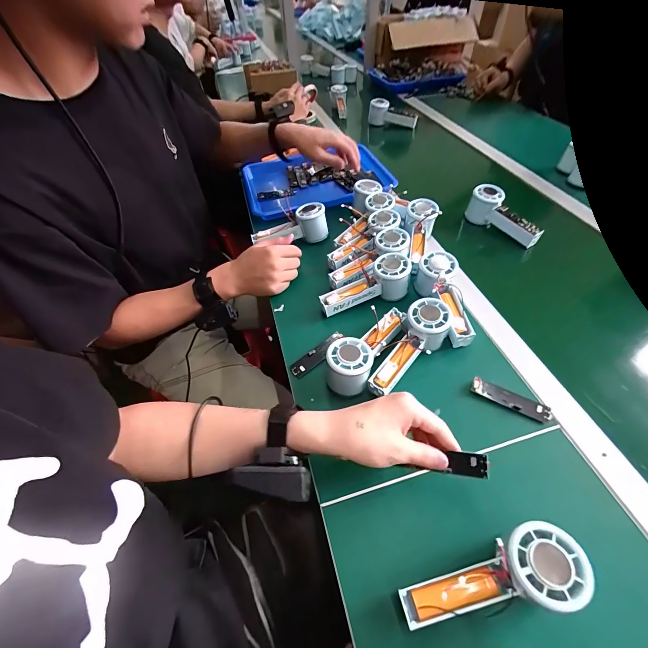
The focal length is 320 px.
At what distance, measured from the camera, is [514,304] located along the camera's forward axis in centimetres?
108.9

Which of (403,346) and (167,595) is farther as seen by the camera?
(403,346)

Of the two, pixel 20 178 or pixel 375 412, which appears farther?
pixel 20 178

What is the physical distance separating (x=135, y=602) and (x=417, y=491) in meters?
0.275

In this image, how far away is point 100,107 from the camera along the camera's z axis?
493 millimetres

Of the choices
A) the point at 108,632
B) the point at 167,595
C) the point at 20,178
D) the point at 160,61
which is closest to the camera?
the point at 108,632

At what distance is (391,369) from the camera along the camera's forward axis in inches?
16.18

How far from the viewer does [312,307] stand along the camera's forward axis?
526 millimetres

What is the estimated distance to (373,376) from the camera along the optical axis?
1.340 ft

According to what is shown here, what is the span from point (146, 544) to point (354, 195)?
0.649 meters

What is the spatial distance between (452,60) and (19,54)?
157.9cm

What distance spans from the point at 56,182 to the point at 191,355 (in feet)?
1.206

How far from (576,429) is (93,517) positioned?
49.7cm

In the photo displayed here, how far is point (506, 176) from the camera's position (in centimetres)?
136.3

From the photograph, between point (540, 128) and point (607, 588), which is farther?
point (540, 128)

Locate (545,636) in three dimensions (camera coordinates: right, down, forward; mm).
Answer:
(217, 306, 312)

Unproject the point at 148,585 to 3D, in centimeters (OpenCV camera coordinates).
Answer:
(-15.3, 22.7, 27.7)

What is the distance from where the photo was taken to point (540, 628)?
31.6 centimetres

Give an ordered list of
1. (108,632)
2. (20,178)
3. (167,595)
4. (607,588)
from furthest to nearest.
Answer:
(20,178) → (607,588) → (167,595) → (108,632)

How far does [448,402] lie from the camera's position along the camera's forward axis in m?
0.409

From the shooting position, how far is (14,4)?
1.179ft

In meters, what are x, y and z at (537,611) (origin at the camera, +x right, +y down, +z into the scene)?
(0.218, 0.293, 0.324)

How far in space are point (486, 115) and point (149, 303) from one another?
1.376m
